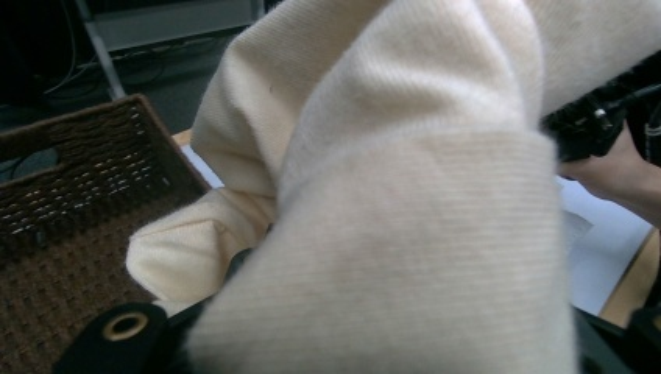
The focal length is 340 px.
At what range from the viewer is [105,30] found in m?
1.355

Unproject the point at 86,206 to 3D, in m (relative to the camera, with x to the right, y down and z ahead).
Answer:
(-0.282, 0.022, 0.388)

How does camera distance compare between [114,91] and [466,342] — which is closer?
[466,342]

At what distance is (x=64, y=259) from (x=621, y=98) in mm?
529

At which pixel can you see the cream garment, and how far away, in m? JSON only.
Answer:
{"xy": [404, 203], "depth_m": 0.058}

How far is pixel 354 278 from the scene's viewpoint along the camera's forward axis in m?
0.058

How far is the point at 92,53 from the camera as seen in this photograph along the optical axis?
1570 millimetres

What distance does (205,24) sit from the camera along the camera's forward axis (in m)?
1.578

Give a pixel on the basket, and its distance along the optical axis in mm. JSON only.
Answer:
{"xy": [70, 203], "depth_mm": 375}

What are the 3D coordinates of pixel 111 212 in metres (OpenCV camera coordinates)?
(-0.253, 0.029, 0.387)

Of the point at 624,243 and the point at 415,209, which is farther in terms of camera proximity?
the point at 624,243

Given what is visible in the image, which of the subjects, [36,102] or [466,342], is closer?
[466,342]

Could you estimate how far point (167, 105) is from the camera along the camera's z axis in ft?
5.209

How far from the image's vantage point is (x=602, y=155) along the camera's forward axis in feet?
0.939

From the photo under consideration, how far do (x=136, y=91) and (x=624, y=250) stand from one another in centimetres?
187.0

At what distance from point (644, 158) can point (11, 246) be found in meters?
0.615

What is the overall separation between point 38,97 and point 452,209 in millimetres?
1805

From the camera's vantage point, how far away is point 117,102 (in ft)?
1.127

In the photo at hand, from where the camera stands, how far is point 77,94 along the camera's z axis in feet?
5.113
